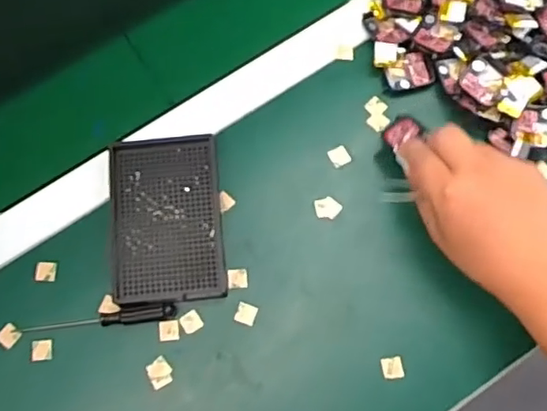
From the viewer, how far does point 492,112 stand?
519 millimetres

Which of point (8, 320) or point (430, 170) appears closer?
point (430, 170)

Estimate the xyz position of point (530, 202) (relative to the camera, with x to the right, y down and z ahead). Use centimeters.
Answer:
(17.3, -0.2, 41.0)

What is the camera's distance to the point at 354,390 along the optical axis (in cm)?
47.7

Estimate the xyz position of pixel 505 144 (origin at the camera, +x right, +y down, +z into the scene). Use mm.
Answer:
(198, -52, 520)

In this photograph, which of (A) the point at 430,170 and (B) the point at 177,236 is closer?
(A) the point at 430,170

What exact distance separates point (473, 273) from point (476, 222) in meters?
0.041

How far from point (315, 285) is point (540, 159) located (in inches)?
8.96

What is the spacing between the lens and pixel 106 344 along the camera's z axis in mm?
481

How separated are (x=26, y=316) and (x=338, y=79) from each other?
341 mm

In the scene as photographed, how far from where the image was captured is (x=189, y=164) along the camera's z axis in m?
0.512

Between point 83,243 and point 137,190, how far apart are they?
0.064 metres

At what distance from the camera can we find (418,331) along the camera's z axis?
485 mm

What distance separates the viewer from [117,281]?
484 millimetres

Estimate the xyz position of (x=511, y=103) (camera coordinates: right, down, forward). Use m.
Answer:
(0.201, -0.087, 0.515)

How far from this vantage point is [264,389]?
0.482m

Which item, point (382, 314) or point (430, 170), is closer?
point (430, 170)

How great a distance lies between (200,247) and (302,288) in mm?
91

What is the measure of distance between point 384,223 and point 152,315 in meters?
0.206

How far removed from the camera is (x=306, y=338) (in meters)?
0.491

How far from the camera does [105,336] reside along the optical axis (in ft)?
1.583
